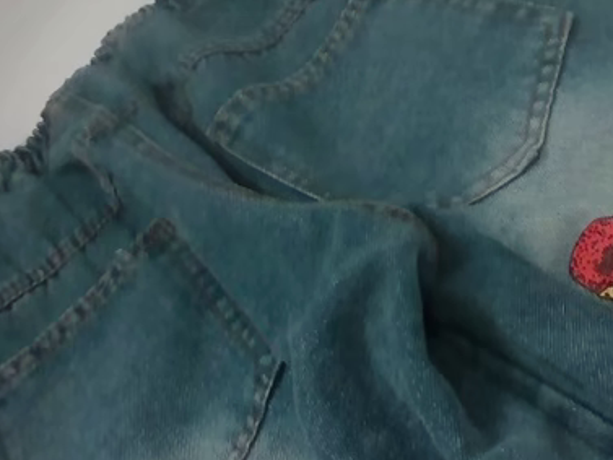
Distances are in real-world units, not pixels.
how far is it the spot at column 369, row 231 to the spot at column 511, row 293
Just about 4.7 cm.
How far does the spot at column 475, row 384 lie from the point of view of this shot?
28.3 cm.
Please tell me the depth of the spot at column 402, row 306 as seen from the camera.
It's about 28.7 cm away.
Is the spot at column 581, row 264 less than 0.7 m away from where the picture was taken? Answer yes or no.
yes
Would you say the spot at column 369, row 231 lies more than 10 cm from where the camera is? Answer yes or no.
yes
